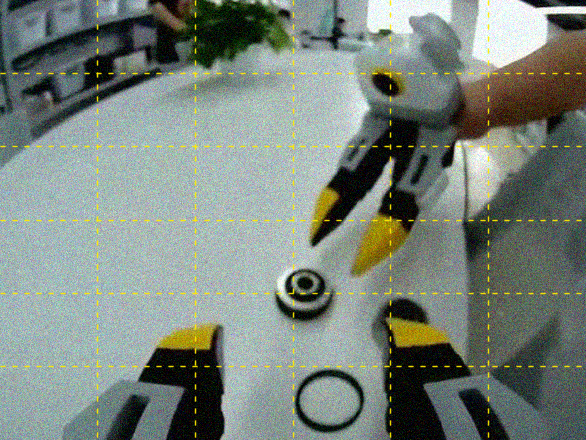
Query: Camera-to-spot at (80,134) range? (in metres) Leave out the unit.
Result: 0.503
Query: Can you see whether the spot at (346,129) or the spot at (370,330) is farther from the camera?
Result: spot at (346,129)
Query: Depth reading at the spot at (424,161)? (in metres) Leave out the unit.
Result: 0.169
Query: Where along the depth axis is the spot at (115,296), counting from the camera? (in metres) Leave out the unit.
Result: 0.193
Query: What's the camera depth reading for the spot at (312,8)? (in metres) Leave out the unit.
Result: 3.608
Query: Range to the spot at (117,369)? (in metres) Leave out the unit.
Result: 0.144
